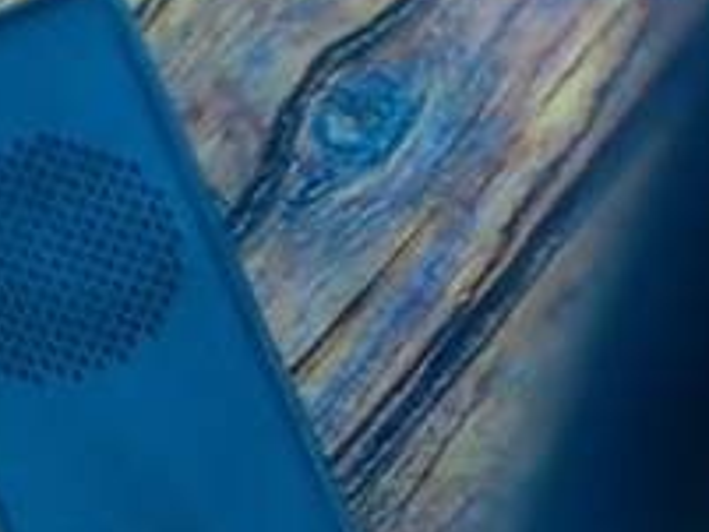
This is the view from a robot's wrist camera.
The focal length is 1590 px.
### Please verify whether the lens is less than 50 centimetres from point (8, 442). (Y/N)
Y.

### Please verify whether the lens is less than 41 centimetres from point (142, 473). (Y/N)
Y.

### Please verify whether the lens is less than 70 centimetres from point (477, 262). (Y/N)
Y.

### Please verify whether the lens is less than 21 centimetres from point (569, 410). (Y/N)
N.

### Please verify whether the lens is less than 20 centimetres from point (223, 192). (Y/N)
N.

